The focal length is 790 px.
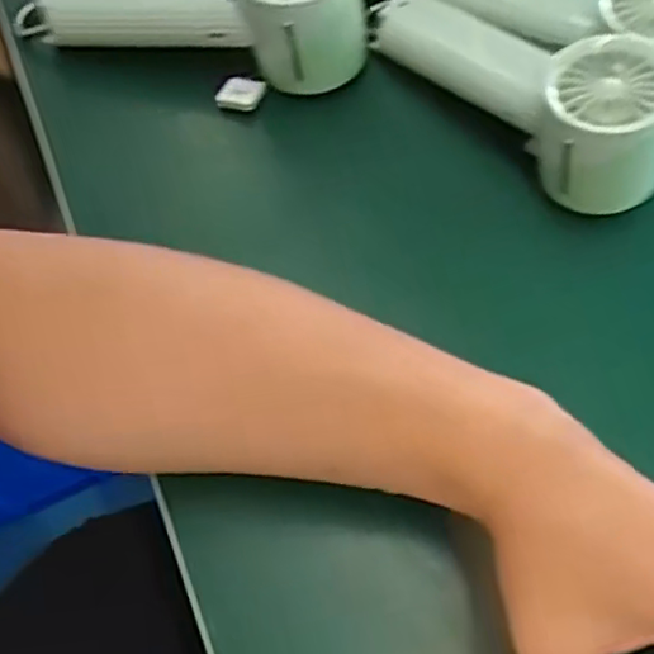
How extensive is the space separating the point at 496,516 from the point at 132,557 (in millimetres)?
316

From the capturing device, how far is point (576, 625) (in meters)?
0.25

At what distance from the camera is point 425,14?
438 millimetres

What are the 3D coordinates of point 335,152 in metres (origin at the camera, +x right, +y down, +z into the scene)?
(0.006, -0.105, 0.486)

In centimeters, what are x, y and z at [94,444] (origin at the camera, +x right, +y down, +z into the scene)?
(-9.3, 4.8, 32.5)

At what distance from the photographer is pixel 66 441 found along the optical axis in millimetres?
328

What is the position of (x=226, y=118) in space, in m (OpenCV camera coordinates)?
(-0.056, -0.117, 0.460)

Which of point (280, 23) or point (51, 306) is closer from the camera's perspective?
point (51, 306)

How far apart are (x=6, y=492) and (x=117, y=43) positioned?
278mm

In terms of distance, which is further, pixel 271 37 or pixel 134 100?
pixel 134 100

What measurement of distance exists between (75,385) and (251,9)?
0.708ft

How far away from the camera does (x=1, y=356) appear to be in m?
0.31

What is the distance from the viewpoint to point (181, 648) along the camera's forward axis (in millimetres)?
521

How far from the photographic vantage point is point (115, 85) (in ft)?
1.56

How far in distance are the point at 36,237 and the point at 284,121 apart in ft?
0.57

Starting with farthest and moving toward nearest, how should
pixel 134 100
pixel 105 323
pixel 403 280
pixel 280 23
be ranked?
pixel 403 280
pixel 134 100
pixel 280 23
pixel 105 323

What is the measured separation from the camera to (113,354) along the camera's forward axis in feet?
0.99

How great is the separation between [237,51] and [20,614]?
368 millimetres

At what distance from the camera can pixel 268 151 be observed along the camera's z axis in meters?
0.48

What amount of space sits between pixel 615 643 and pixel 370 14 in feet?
1.20

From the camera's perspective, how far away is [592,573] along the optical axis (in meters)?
0.25

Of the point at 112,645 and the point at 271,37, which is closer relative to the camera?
the point at 271,37

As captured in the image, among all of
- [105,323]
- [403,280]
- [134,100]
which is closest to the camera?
[105,323]
